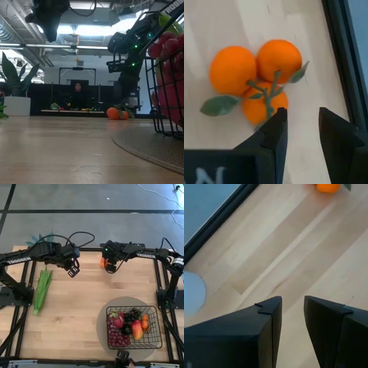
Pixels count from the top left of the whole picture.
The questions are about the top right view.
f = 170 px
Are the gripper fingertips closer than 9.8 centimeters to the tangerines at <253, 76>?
yes

